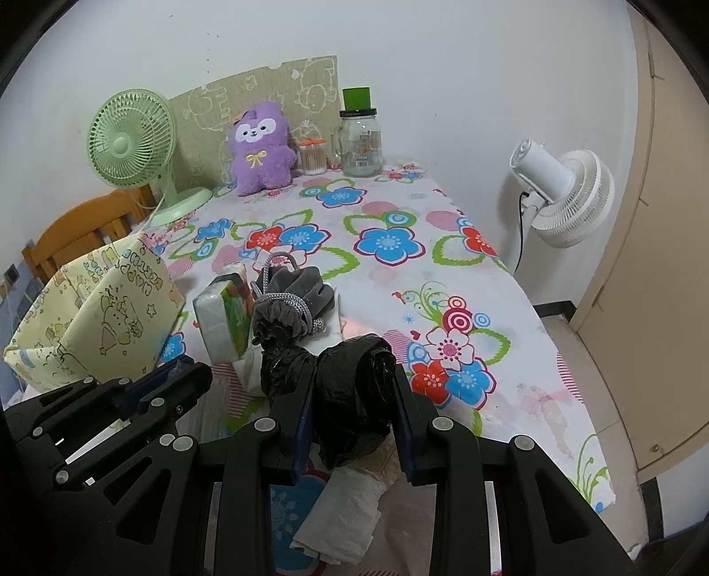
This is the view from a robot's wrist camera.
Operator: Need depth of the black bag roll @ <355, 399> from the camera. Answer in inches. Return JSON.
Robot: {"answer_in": 3.7}
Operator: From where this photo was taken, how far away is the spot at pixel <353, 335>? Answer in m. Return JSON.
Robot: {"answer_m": 0.214}
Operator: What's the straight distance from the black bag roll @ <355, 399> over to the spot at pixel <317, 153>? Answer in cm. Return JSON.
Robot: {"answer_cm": 56.0}
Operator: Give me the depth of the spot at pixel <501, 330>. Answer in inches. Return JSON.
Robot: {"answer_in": 8.2}
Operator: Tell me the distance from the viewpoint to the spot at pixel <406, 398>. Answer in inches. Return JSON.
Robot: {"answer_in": 3.6}
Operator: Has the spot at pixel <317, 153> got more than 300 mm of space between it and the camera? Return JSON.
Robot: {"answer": true}
